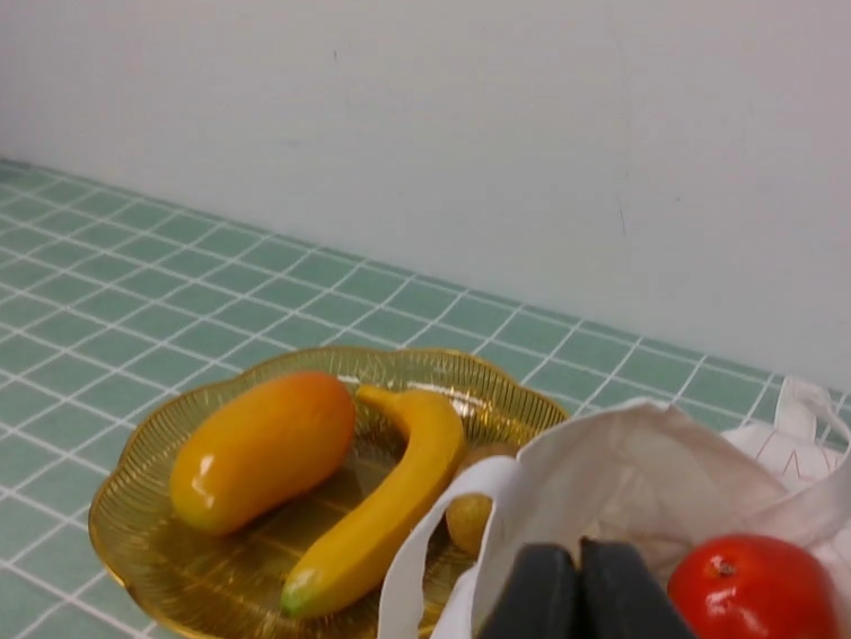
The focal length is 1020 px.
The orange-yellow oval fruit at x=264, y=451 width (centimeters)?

6 centimetres

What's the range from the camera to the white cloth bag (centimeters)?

49 centimetres

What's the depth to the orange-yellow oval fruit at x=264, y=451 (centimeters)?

54 centimetres

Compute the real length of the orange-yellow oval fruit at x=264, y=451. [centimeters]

11 centimetres

